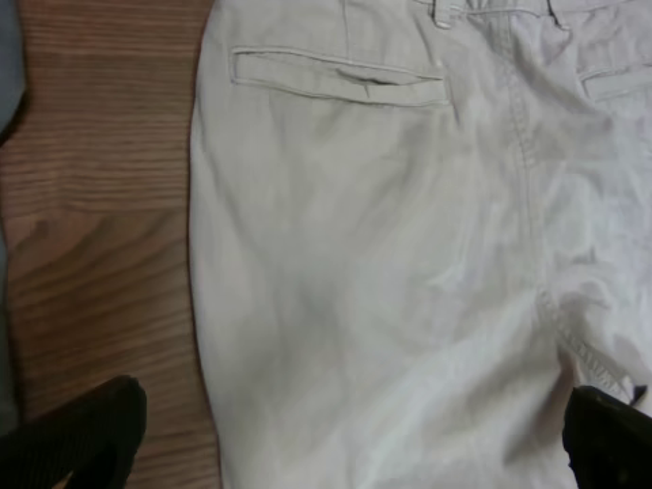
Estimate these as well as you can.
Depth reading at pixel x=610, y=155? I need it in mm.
Around 347 mm.
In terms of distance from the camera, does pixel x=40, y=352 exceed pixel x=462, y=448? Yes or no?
No.
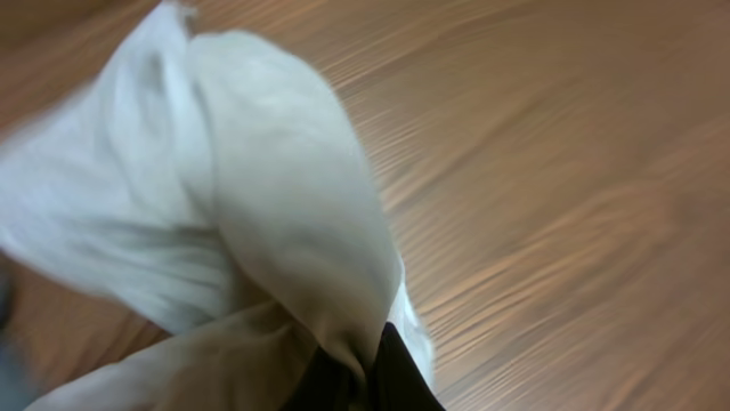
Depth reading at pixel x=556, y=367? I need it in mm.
Around 345 mm.
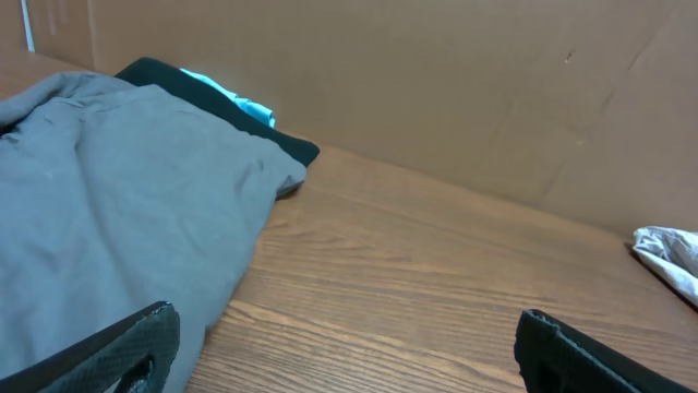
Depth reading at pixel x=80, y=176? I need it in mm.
Around 250 mm.
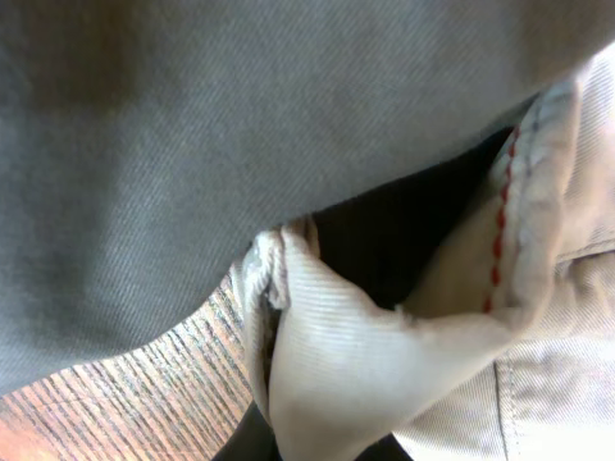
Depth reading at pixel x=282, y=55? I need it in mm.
Around 63 mm.
